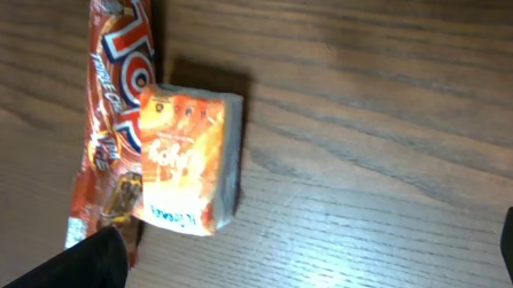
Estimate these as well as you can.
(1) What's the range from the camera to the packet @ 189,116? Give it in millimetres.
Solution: 185 millimetres.
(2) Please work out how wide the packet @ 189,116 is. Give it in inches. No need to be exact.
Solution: 2 inches.
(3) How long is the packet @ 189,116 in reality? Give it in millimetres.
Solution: 75 millimetres.
